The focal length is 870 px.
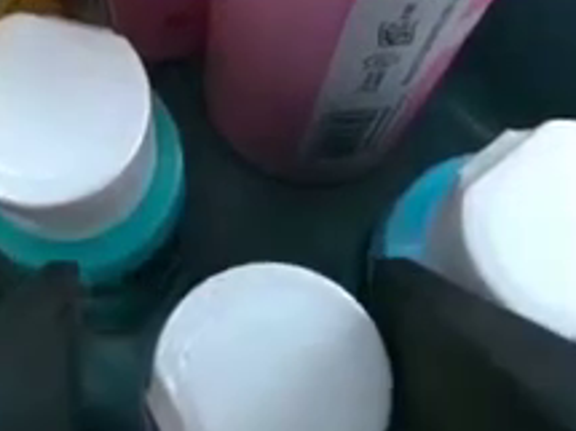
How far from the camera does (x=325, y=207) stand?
8.20 inches

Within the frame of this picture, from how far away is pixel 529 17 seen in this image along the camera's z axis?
0.188 m

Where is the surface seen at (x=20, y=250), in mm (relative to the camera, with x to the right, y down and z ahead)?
(-40, 5, 126)

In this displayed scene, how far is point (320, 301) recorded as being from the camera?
0.100m

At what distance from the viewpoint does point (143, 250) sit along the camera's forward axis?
0.132 metres

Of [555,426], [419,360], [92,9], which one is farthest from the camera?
[92,9]

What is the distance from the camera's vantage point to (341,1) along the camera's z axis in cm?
12.5

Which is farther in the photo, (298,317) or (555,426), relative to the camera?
(298,317)

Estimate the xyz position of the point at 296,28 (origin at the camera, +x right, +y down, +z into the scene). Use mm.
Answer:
(1, -30, 139)

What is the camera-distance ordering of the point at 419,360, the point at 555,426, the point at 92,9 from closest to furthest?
the point at 555,426 < the point at 419,360 < the point at 92,9

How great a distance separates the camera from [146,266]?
0.470 feet

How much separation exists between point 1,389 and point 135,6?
0.411 ft

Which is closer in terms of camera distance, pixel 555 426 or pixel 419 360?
pixel 555 426

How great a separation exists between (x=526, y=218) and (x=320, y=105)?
6.2 centimetres

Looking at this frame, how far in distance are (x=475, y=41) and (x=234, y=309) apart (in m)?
0.128

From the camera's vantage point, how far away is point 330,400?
0.097m

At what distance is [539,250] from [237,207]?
4.26 inches

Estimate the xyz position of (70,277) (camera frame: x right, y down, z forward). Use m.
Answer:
(-0.025, 0.007, 0.098)

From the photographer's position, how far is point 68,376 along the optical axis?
0.090 metres

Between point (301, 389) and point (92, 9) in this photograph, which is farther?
point (92, 9)

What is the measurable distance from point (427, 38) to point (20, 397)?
89 mm

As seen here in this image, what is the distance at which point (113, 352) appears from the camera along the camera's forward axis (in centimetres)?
19.2

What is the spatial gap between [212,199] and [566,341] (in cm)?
12.9
